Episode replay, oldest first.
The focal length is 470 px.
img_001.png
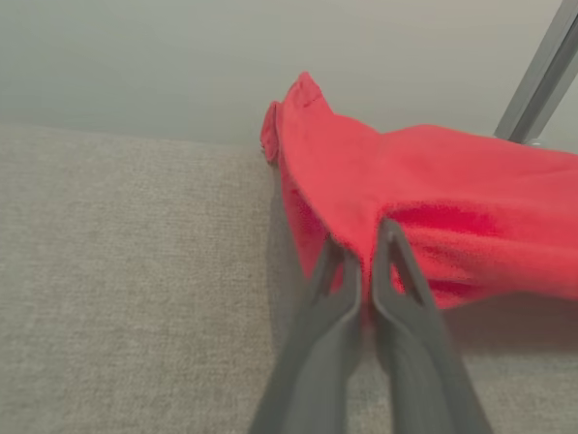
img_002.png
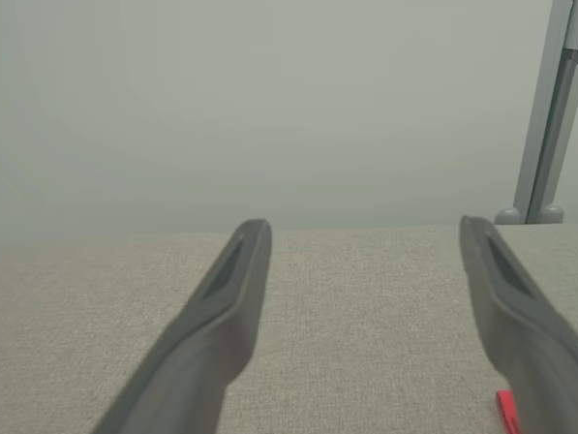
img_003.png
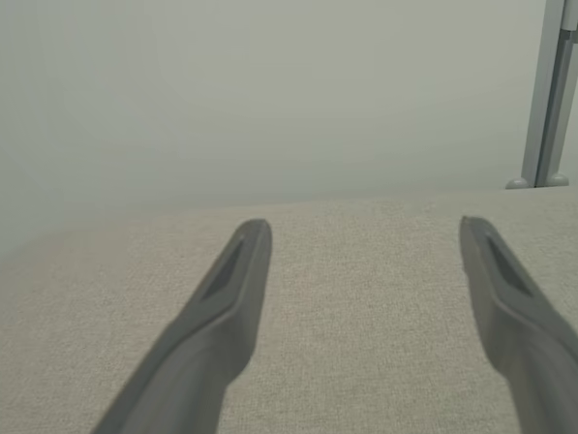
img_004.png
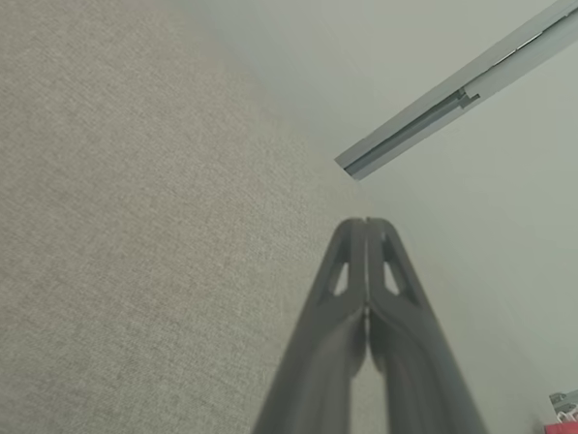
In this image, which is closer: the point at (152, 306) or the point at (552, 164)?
The point at (152, 306).

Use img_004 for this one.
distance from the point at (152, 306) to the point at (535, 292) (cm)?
100.5cm.

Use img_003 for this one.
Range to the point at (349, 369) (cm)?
29.7cm.

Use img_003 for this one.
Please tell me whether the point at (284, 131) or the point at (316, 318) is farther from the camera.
The point at (284, 131).

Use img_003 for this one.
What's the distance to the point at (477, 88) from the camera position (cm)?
71.2cm.

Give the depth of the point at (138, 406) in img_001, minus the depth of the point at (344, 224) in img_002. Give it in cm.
-58.7cm.

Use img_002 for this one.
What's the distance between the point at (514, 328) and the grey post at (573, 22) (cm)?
69.5cm.

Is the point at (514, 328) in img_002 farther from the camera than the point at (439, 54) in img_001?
No.

